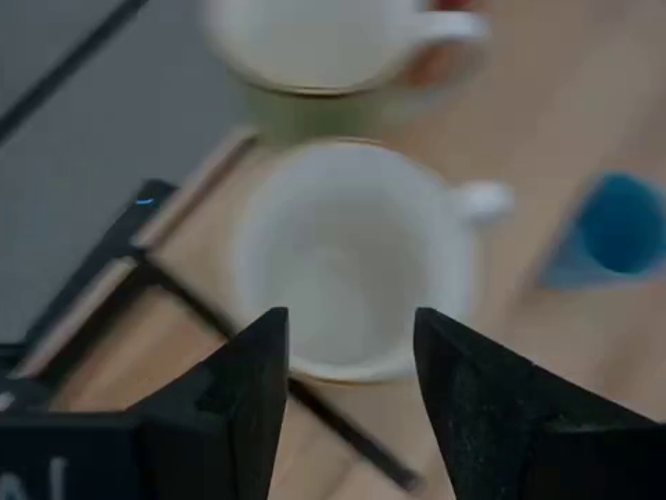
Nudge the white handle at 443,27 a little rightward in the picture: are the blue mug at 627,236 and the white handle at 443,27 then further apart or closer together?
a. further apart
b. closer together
b.
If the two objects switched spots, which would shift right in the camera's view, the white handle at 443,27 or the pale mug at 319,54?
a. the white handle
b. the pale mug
b.
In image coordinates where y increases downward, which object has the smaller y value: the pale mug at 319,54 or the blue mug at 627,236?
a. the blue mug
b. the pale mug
b.
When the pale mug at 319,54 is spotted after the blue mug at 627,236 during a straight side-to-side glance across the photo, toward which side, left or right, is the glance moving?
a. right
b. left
b.
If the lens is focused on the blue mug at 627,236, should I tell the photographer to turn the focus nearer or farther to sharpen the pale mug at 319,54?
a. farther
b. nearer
b.
